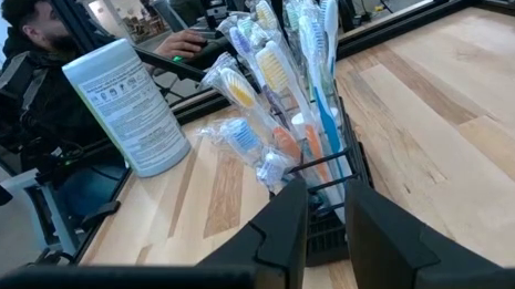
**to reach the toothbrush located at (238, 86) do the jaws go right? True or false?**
False.

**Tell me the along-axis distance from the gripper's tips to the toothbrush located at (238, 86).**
About 5.2 in, forward only.

